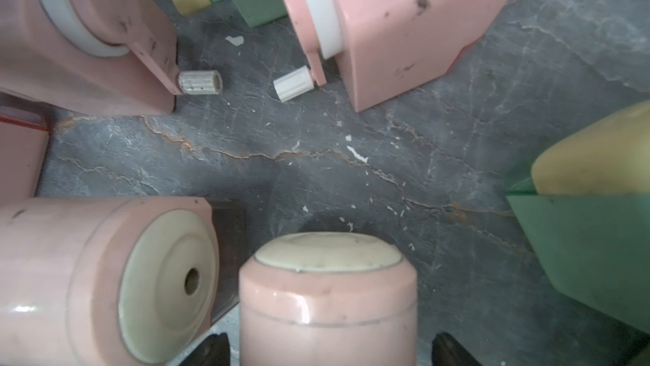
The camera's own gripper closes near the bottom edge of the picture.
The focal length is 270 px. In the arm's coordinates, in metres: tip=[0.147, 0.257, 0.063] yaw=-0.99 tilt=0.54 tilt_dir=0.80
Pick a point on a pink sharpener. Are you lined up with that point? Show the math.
Pink sharpener: at (327, 300)
Where the gripper would land: (330, 347)
Offset right in the image: about 0.003 m
Offset up in the image: about 0.025 m
Image right, in the arm's axes = (cos(yaw), sin(yaw)) = (cos(-0.99), sin(-0.99)) = (0.549, -0.836)
Image up, in the arm's axes = (-sin(yaw), cos(yaw)) = (0.836, 0.549)
Move = offset right * image right + offset up * image up = 0.003 * (0.549, -0.836) + 0.025 * (0.836, 0.549) = (0.023, 0.011) m
New position = tip + move = (0.147, 0.257) + (0.023, 0.011) = (0.170, 0.268) m
Length of the move = sqrt(0.023^2 + 0.011^2) = 0.025 m
Lined up (within 0.02 m)? 0.025 >= 0.02, so no
